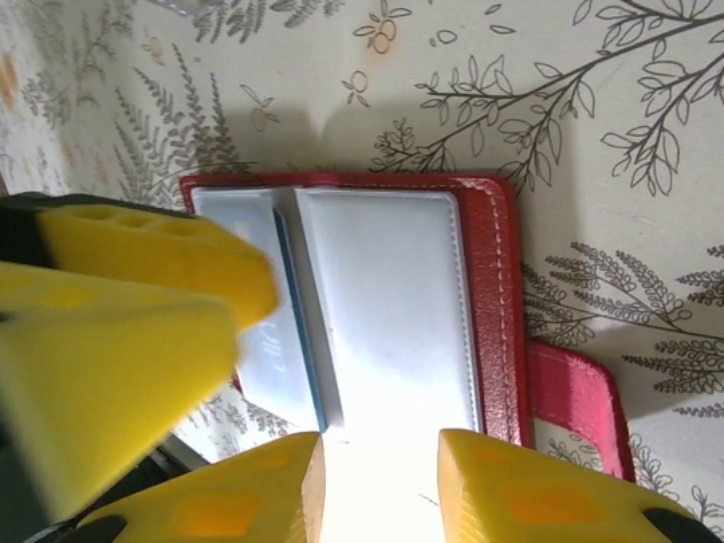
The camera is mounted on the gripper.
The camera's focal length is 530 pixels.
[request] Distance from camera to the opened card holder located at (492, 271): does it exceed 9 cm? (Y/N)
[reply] Y
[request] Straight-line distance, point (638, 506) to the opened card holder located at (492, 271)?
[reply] The straight-line distance between point (638, 506) and the opened card holder located at (492, 271) is 6.3 cm.
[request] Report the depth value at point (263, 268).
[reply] The distance between the lens and point (263, 268) is 13.1 cm.
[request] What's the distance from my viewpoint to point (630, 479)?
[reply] Looking through the camera, point (630, 479) is about 11.0 cm away.
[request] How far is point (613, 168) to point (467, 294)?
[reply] The distance separating point (613, 168) and point (467, 294) is roughly 4.4 cm.
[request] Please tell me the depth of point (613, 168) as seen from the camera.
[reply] In this image, the depth of point (613, 168) is roughly 9.8 cm.
